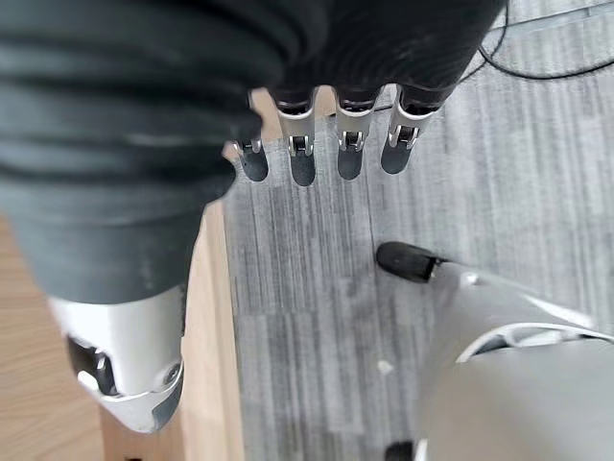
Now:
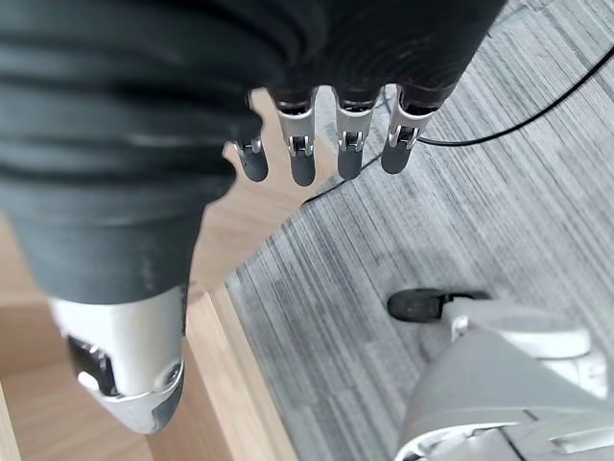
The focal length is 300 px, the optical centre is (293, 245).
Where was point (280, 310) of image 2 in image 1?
[269, 221]
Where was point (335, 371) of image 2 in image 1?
[302, 293]
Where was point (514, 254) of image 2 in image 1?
[516, 244]
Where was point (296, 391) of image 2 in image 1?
[258, 300]
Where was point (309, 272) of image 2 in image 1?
[313, 194]
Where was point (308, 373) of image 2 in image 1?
[275, 287]
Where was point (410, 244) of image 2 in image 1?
[424, 200]
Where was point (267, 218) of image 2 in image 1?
hidden
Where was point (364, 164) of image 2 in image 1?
hidden
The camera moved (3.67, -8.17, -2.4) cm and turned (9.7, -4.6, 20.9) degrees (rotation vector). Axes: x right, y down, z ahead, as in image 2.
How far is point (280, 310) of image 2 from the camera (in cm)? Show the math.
Same point in image 1: (269, 221)
Lens distortion: small
Without the rotation = (269, 221) rotated by (-9.7, 4.6, -20.9) degrees = (295, 277)
Parallax in y = 277 − 310 = -33 px
Pixels from centre = 277 − 245 = 32 px
Depth = (focal length × move down − pixels from centre × move ahead) / parallax = (300 × (-8.17) − 32 × (-2.4)) / (-33) = (-2451 − (-76.8)) / (-33) = -2374.2 / (-33) = 71.9 cm
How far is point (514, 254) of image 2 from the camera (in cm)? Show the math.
Same point in image 1: (516, 244)
Lens distortion: small
Without the rotation = (516, 244) rotated by (-9.7, 4.6, -20.9) degrees = (546, 207)
Parallax in y = 207 − 254 = -47 px
Pixels from centre = 207 − 245 = -38 px
Depth = (focal length × move down − pixels from centre × move ahead) / parallax = (300 × (-8.17) − (-38) × (-2.4)) / (-47) = (-2451 − 91.2) / (-47) = -2542.2 / (-47) = 54.1 cm
